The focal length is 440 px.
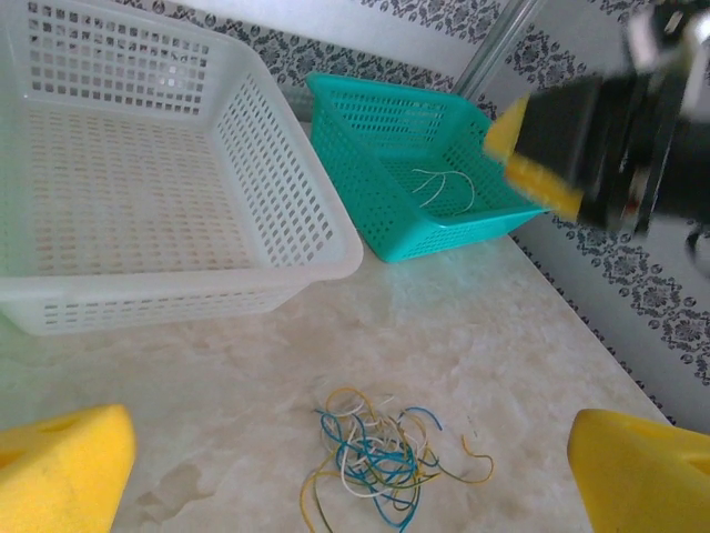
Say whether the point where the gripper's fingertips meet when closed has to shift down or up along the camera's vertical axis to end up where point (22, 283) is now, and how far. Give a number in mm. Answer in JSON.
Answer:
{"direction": "up", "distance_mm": 28}

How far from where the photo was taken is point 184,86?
49.2 cm

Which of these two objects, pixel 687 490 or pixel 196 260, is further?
pixel 196 260

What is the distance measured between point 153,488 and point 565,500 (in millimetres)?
362

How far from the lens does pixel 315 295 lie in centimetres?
43.6

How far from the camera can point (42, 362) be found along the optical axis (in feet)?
0.95

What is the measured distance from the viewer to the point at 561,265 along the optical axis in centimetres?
72.9

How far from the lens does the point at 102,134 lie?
1.445 feet

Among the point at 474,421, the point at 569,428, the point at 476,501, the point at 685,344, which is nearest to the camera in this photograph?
the point at 476,501

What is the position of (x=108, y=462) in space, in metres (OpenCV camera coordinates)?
(-0.048, 0.038, 0.086)

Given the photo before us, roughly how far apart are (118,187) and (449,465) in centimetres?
39.2

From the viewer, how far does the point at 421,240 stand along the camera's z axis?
474 mm

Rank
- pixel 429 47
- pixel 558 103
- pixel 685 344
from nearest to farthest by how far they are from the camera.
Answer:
1. pixel 558 103
2. pixel 685 344
3. pixel 429 47

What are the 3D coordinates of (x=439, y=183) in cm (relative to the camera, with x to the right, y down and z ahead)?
(14.9, -13.9, 70.3)

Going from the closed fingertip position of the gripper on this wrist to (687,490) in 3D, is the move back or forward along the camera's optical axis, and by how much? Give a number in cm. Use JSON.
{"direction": "back", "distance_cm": 3.0}

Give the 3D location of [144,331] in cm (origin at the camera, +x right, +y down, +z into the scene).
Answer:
(-15.6, 4.7, 33.5)

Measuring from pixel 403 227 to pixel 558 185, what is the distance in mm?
227

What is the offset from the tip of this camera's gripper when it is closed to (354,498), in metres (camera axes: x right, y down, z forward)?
(0.004, 0.135, 0.228)

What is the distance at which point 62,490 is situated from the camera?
0.07 m

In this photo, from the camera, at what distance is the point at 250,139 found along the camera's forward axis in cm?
46.4

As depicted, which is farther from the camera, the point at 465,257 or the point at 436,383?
the point at 465,257

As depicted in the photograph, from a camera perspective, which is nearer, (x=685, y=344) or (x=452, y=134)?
(x=685, y=344)

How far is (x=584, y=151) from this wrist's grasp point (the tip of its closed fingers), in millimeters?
204

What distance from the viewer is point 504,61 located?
76.4cm

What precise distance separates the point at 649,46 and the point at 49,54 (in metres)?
0.49

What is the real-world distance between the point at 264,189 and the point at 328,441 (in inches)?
9.60

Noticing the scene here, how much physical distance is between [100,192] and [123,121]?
0.12 m
